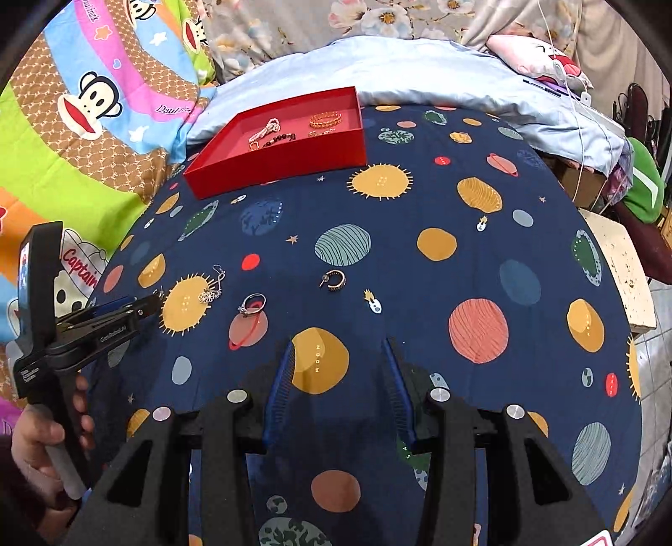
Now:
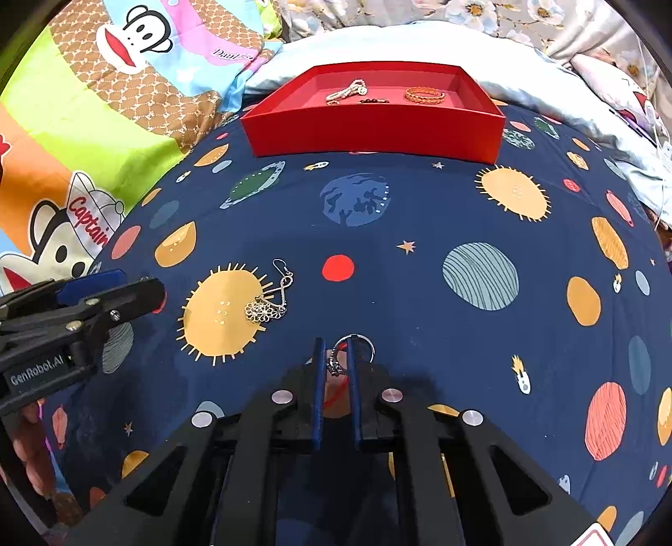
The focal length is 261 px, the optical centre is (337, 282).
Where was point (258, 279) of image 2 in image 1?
[205, 279]
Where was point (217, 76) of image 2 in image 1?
[163, 133]
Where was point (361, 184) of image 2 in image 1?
[265, 206]
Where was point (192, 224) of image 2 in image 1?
[161, 255]
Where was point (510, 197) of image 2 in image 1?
[374, 186]
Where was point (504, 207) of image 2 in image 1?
[366, 195]
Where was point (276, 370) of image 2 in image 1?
[218, 327]
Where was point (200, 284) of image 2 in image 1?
[170, 291]
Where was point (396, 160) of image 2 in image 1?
[291, 182]
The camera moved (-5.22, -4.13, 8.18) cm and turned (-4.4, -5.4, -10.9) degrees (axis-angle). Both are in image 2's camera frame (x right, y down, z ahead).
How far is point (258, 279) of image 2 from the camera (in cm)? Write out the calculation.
In image 1: (205, 279)
Lens distortion: too large to triangulate
Depth by eye ≈ 15.9 cm
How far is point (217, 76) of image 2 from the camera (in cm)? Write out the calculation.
In image 1: (163, 133)
Lens distortion: too large to triangulate
Depth by eye ≈ 34.7 cm
